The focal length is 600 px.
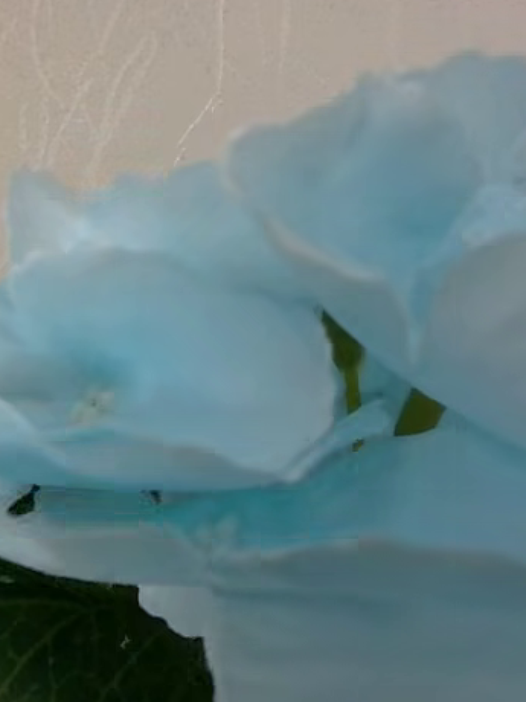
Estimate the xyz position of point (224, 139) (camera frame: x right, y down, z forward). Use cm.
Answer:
(-0.6, -3.2, 9.3)

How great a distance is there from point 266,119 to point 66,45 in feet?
0.10

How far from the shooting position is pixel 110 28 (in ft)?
0.29

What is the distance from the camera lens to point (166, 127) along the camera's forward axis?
0.09 m

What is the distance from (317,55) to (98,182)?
38mm

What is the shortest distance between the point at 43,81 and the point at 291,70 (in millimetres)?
37

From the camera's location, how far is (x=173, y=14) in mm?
89

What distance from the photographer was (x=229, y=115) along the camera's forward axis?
9.3 cm

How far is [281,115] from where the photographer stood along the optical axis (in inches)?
3.70

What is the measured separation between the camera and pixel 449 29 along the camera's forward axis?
0.303ft

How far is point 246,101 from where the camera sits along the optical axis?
9.3 centimetres

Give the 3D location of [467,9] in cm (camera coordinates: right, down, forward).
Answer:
(3.0, -4.9, 9.2)

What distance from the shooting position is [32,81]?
3.53 inches

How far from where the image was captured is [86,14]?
8.8 centimetres

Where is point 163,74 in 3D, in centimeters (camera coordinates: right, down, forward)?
(-1.5, -4.1, 9.1)
